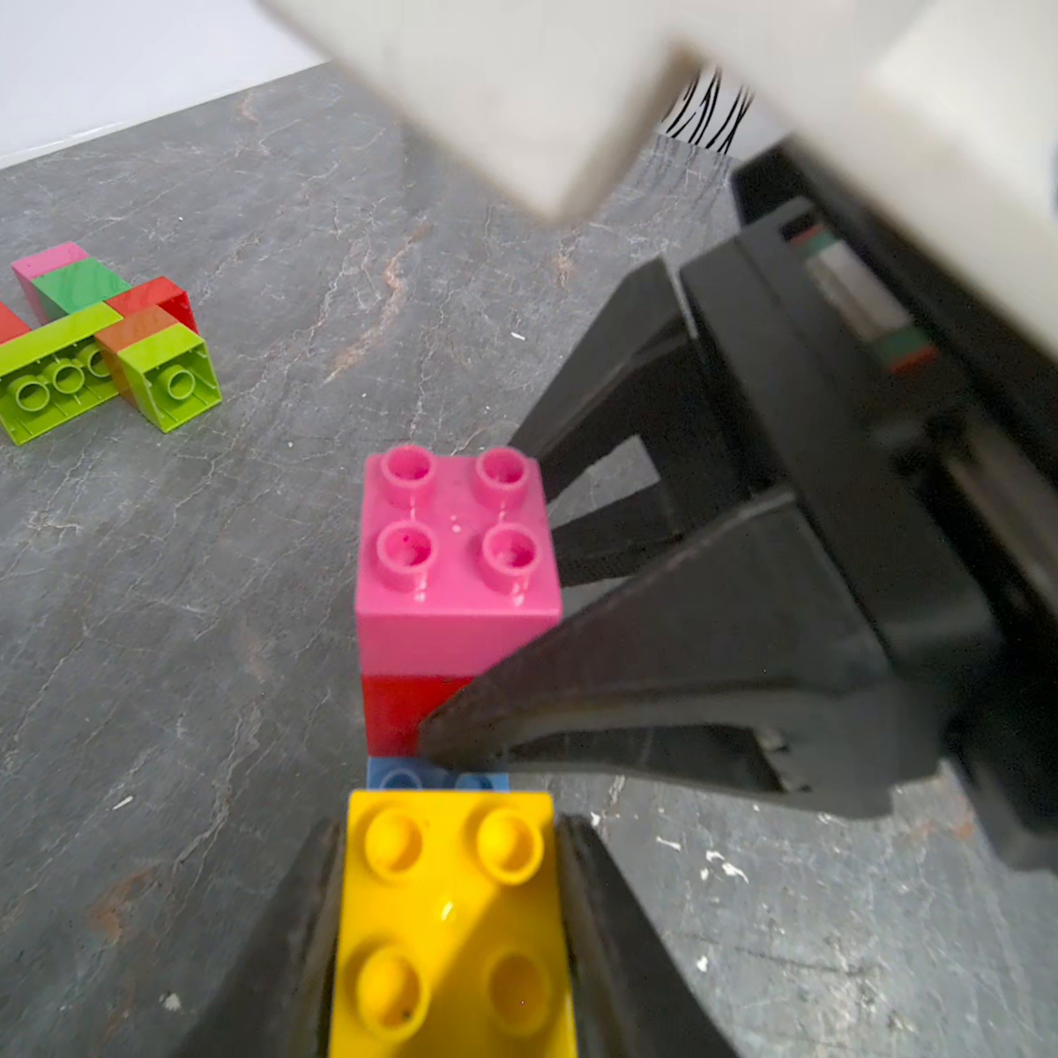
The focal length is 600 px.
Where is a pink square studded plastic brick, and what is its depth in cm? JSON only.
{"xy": [459, 592], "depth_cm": 9.3}
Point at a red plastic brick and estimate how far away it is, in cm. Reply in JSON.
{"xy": [160, 292], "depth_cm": 28.5}
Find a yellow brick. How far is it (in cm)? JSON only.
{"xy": [453, 953], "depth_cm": 8.1}
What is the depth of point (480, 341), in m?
0.331
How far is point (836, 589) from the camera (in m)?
0.063
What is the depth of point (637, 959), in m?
0.066
